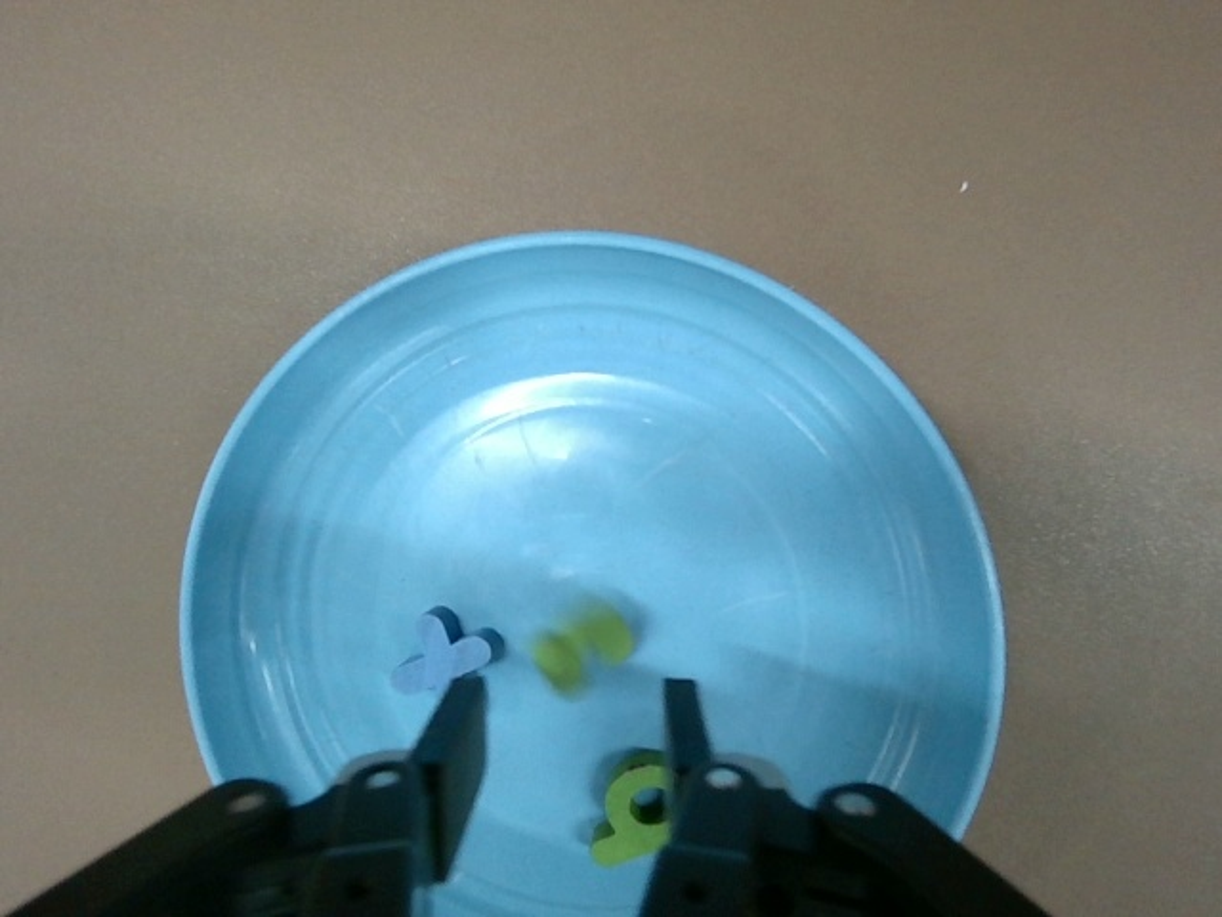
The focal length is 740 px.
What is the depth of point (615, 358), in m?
0.187
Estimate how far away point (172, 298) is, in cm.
20.7
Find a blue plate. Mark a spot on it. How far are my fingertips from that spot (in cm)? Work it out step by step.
Where the fingertips would meet: at (570, 746), depth ≈ 16.4 cm
Blue plate: at (554, 419), depth ≈ 19.4 cm
Forward = object depth - fingertip depth = 19.4 - 16.4 = 3.0 cm
Right of the fingertips ≈ -0.6 cm
Down from the fingertips ≈ -7.5 cm
Straight-line distance = sqrt(forward^2 + right^2 + down^2) = sqrt(3.0^2 + (-0.6)^2 + (-7.5)^2) = 8.1 cm
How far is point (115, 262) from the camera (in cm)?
20.8
